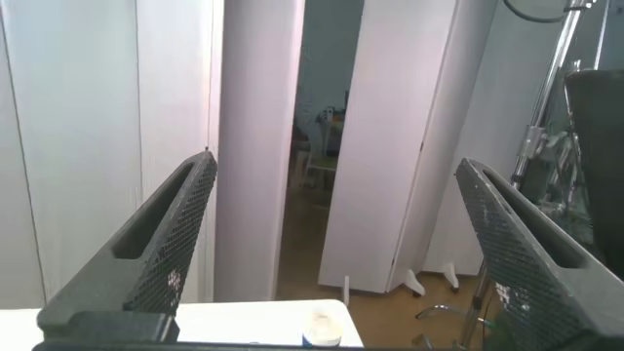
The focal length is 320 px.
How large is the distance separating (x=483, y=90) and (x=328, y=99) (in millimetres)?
2424

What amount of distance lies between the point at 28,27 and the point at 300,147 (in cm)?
265.0

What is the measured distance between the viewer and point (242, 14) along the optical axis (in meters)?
1.107

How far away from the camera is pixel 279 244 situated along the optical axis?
1321 mm

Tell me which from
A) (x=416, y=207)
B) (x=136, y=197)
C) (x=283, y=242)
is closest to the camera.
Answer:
(x=136, y=197)

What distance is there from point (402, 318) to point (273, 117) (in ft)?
4.206

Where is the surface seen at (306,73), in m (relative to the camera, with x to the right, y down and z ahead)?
(-0.037, -1.302, 3.909)

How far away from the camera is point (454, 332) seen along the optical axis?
163.5 cm

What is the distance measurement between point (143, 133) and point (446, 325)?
173.7cm

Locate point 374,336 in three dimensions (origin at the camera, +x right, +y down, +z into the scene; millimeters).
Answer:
(322, 779, 1554)

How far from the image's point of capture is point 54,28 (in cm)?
106.5

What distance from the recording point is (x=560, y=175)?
1.192 metres

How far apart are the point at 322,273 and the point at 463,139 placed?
113.9 centimetres

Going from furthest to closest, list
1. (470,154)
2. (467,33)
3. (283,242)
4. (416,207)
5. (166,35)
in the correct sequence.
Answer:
(283,242) → (470,154) → (416,207) → (467,33) → (166,35)

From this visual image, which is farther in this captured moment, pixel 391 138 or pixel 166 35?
pixel 391 138

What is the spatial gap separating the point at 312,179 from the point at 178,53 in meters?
2.292

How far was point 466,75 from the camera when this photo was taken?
1624mm

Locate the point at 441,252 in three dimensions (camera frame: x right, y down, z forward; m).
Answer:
(0.853, 0.474, 2.045)

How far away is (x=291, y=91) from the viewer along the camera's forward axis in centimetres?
111.0

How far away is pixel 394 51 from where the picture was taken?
1.390 m

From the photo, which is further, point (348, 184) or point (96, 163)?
point (348, 184)

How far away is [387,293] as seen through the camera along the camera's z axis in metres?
1.878

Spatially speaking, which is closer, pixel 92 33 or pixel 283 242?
pixel 92 33
